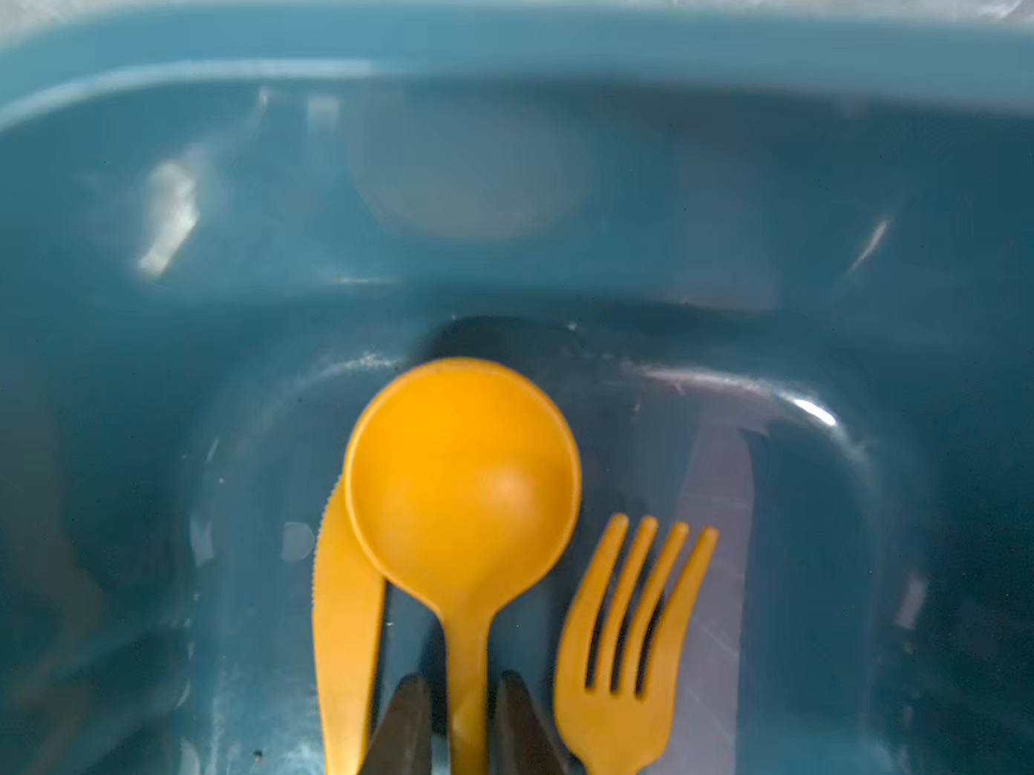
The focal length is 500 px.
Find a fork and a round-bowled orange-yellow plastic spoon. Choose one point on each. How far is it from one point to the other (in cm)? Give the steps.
Fork: at (611, 709), depth ~ 9.5 cm
Round-bowled orange-yellow plastic spoon: at (462, 455), depth ~ 8.3 cm
Offset in the image plane ~ 5.4 cm
Depth offset = 9.5 - 8.3 = 1.2 cm
Straight-line distance = sqrt(offset in the image plane**2 + depth offset**2) = sqrt(5.4**2 + 1.2**2) = 5.5 cm
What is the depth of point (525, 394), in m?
0.08
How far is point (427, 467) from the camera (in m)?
0.08
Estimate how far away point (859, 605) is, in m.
0.09
